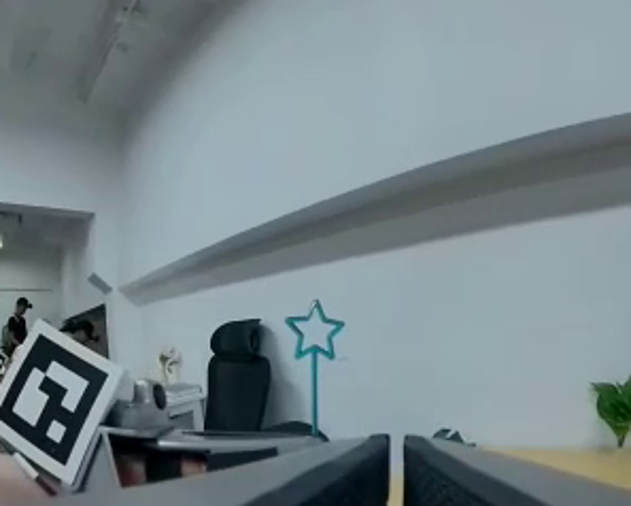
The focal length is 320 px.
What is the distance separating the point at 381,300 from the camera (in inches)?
39.80

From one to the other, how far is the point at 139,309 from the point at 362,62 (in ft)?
8.845

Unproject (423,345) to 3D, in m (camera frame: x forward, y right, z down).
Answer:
(0.887, 0.316, 0.276)

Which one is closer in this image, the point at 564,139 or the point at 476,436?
the point at 564,139

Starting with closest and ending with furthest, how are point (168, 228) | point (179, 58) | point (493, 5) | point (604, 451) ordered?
point (604, 451)
point (493, 5)
point (168, 228)
point (179, 58)

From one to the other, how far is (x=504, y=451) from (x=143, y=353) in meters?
2.882

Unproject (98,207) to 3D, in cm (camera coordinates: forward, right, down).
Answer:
(283.5, -200.9, -43.5)

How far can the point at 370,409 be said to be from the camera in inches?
39.46

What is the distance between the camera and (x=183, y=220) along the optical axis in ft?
5.709

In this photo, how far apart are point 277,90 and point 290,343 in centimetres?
102.5

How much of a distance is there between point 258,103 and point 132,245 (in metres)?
1.690

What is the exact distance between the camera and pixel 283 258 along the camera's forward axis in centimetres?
137.1

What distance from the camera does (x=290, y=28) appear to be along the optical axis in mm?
1267

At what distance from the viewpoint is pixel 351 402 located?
1.064 meters

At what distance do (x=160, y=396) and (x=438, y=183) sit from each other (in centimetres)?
86.2

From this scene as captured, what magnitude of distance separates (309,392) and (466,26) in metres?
1.344

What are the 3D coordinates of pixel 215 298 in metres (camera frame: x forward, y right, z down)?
(1.761, -0.548, 0.242)

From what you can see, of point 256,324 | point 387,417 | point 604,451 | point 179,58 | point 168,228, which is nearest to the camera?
point 604,451

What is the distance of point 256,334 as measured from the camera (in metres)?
1.407

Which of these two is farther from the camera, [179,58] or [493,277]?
[179,58]

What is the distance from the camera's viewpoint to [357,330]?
1.067 meters

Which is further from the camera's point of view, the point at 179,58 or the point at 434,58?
the point at 179,58

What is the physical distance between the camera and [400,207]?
3.250ft
